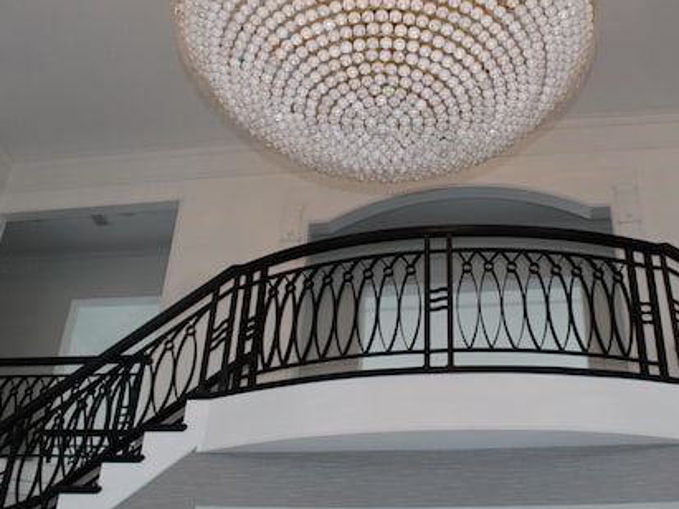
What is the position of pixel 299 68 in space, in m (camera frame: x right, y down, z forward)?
(-0.14, -0.67, 2.85)

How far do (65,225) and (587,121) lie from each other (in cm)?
577

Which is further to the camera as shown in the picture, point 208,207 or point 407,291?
point 407,291

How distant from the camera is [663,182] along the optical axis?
264 inches

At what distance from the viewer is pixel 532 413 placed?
4.13 metres

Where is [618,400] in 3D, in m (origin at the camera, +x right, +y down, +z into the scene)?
(1.49, 0.78, 4.17)

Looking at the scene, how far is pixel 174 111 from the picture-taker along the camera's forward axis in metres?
7.31

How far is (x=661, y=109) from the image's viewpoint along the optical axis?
6.94 metres

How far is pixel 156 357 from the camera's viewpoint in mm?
7064

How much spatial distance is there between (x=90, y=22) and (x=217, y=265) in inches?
90.2

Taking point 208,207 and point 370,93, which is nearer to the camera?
point 370,93

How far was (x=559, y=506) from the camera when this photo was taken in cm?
433

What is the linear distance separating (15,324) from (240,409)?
571cm

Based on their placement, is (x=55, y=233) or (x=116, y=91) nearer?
(x=116, y=91)

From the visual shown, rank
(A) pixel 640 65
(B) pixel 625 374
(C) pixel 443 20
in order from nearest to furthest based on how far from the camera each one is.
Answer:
(C) pixel 443 20 < (B) pixel 625 374 < (A) pixel 640 65

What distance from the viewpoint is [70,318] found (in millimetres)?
9393

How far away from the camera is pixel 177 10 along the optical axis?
306cm

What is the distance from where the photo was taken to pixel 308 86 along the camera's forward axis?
9.46 feet

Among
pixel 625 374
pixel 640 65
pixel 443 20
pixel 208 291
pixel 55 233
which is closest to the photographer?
pixel 443 20

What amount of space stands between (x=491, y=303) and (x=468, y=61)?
6808 millimetres

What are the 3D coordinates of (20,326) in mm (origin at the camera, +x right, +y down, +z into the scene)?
(-3710, 835, 9384)

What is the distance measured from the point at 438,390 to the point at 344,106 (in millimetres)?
1898

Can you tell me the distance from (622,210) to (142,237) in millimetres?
5377
